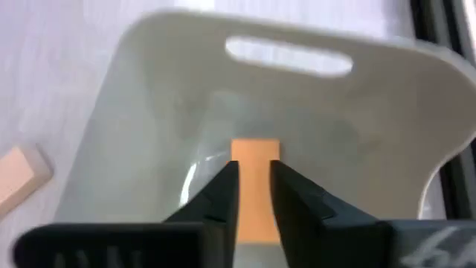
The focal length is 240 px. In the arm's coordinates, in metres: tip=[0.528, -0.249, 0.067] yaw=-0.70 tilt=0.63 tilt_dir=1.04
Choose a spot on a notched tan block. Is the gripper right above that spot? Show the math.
Notched tan block: pixel (25, 171)
Going straight down, the gripper lands at: (263, 182)
Gap right in the image: about -0.168 m
Gap up in the image: about 0.008 m
Image right, in the arm's axes = (cos(yaw), sin(yaw)) = (cos(-0.70), sin(-0.70)) = (0.765, -0.644)
Image up, in the arm's axes = (-sin(yaw), cos(yaw)) = (0.644, 0.765)
Move = gap right * image right + gap up * image up = -0.168 * (0.765, -0.644) + 0.008 * (0.644, 0.765) = (-0.123, 0.114) m
Goal = tip + move = (0.528, -0.249) + (-0.123, 0.114) = (0.405, -0.135) m
Length of the move = sqrt((-0.123)^2 + 0.114^2) = 0.168 m
Lined up (within 0.02 m)? 0.168 >= 0.02, so no
